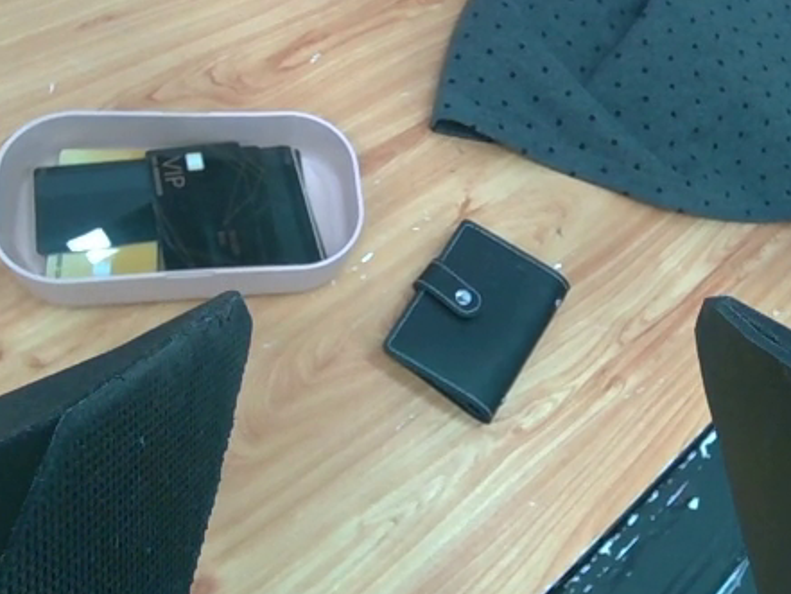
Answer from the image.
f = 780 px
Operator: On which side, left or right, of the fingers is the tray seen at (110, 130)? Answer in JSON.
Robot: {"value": "left"}
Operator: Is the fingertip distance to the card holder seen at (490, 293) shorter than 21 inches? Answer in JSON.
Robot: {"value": true}
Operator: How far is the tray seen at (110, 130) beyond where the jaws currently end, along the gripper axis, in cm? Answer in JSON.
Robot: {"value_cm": 22.6}
